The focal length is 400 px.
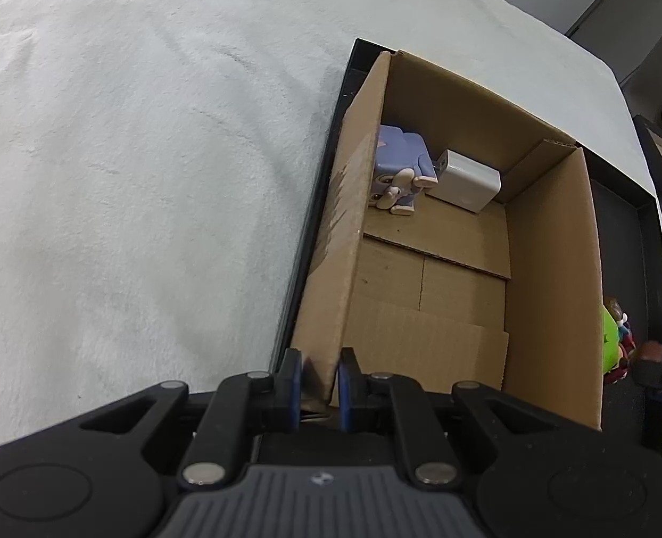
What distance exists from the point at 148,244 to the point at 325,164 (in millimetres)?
126

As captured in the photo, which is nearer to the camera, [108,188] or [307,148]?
[108,188]

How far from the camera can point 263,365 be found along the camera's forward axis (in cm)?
22.0

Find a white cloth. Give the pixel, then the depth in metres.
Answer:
[112,121], 0.243 metres

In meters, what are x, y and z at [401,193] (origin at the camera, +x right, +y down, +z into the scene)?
(0.045, -0.048, 0.249)

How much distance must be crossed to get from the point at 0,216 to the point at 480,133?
1.088 ft

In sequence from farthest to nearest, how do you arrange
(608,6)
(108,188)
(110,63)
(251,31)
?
1. (608,6)
2. (251,31)
3. (110,63)
4. (108,188)

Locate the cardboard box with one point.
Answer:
[554,281]

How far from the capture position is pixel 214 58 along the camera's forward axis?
0.290 m

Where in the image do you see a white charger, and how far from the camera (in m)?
(466, 180), 0.260 m

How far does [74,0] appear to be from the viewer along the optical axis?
280 millimetres

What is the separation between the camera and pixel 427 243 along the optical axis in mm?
268

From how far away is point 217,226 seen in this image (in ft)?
0.784

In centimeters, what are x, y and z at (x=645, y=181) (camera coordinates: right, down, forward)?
(46.6, -12.7, 43.9)

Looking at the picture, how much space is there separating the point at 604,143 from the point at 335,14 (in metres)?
0.388

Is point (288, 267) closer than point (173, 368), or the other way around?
point (173, 368)

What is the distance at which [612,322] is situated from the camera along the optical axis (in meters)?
0.257

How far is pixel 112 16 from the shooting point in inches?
11.15

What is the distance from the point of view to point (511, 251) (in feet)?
0.934

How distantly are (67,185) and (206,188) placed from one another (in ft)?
0.322
